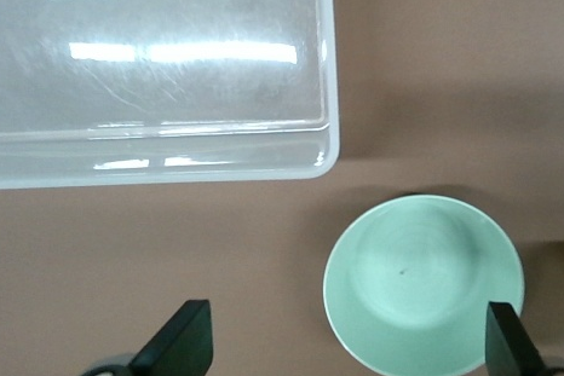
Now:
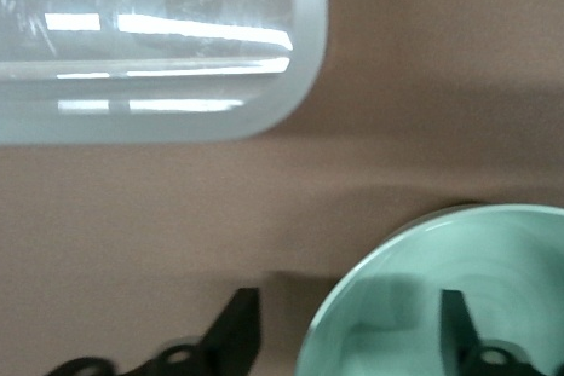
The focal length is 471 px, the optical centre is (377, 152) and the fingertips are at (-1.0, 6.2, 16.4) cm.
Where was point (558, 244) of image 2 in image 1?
[456, 213]
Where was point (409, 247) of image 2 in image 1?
[375, 217]
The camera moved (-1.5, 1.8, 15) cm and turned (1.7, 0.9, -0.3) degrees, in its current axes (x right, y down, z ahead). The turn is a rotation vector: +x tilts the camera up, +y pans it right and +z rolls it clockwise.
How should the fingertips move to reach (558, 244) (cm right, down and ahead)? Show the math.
Match in image 1: (456, 213)
Lens distortion: small
Corrected for the turn = (456, 213) rotated by (-1.7, -0.9, 0.3) degrees = (448, 227)
Parallax in x = 448 − 558 = -110 px
Pixels from centre = 448 − 377 = 71 px
Depth = (focal length × move right − pixels from centre × move ahead) ÷ parallax = (471 × (-1.5) − 71 × 15) ÷ (-110) = (-706.5 − 1065) ÷ (-110) = -1771.5 ÷ (-110) = 16.1 cm
Right of the camera = (x − centre x) × depth ÷ focal length = (558 − 377) × 16.1 ÷ 471 = 6.2 cm
Down from the camera = (y − centre y) × depth ÷ focal length = (244 − 152) × 16.1 ÷ 471 = 3.1 cm
From the fingertips = (right, down, depth) − fingertips = (6.2, 3.1, 16.1) − (-1.0, 6.2, 16.4) = (7.2, -3.1, -0.3) cm
Between the fingers? no
